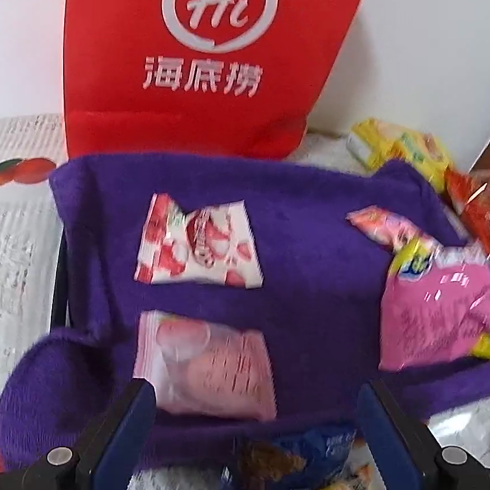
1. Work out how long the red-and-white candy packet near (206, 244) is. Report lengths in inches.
3.0
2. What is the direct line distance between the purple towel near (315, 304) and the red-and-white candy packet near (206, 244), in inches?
3.3
